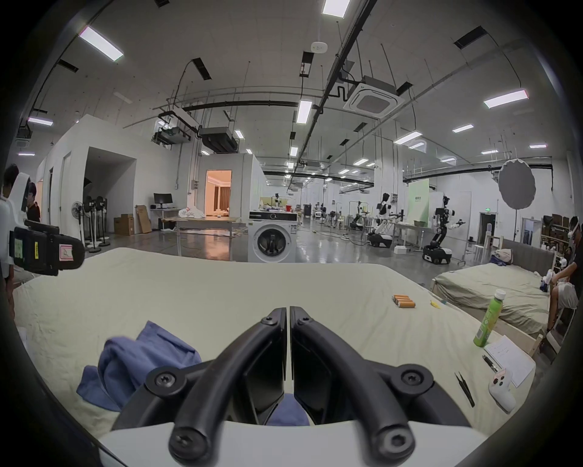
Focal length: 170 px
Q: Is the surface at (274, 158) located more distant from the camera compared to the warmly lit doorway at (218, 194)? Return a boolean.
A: True
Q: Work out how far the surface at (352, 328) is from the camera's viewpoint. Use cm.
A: I'd say 43.7 centimeters.
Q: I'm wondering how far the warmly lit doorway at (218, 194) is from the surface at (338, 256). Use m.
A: Straight line: 5.747 meters.
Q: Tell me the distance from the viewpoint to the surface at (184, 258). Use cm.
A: Estimated at 93.3 centimeters.
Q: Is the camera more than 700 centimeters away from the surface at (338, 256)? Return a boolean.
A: False
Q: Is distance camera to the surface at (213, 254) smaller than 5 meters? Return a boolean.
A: True
